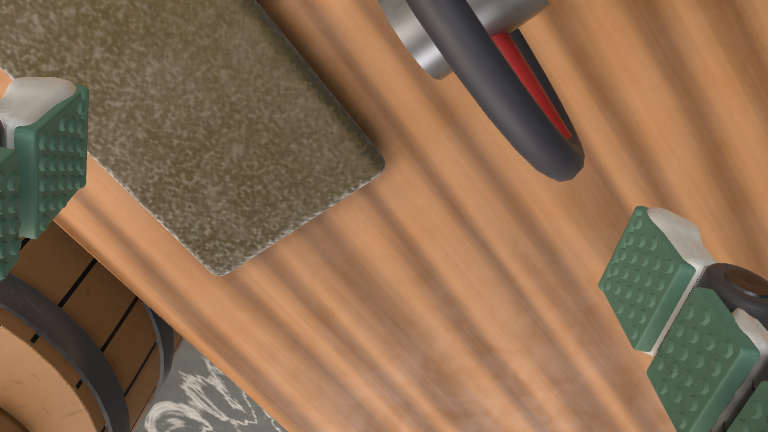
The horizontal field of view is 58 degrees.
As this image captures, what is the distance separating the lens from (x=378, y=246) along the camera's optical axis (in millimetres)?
544

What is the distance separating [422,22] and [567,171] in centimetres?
8.8

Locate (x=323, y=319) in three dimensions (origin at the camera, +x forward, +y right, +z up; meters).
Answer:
(0.585, -0.051, -0.088)

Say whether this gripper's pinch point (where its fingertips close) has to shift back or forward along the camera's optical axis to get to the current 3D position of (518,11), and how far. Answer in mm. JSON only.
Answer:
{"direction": "forward", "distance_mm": 129}

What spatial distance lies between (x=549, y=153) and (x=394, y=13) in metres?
0.088

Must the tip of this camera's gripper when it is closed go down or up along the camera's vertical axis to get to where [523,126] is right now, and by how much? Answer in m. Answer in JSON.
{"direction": "up", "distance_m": 0.025}

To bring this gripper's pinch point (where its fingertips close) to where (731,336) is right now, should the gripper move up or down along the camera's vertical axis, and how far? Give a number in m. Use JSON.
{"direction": "down", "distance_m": 0.025}

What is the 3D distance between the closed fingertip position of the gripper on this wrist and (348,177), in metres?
0.338

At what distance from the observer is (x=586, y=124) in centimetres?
48.2

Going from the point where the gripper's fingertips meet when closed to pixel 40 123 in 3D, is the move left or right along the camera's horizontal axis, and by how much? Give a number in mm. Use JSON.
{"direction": "left", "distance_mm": 55}

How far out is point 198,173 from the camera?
0.491 metres

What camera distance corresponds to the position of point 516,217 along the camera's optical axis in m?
0.523

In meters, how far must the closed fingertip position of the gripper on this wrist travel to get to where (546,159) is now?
0.119

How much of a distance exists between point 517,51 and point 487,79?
0.255 ft

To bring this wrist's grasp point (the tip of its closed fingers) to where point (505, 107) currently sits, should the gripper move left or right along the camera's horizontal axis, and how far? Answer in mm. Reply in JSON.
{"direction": "right", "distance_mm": 44}

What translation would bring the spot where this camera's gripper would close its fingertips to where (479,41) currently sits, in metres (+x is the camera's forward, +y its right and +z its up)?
(0.065, 0.034, 0.049)

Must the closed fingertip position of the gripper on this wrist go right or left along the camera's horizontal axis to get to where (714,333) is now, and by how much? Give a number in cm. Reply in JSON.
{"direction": "right", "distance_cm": 6.1}

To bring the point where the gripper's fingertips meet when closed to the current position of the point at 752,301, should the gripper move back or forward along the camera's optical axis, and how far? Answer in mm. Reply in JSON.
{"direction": "back", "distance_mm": 26}

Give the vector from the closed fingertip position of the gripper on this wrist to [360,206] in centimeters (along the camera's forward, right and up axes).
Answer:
(37.7, -1.4, 0.2)

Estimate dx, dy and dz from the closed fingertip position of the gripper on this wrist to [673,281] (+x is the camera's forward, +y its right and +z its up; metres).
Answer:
(-0.016, 0.060, -0.018)
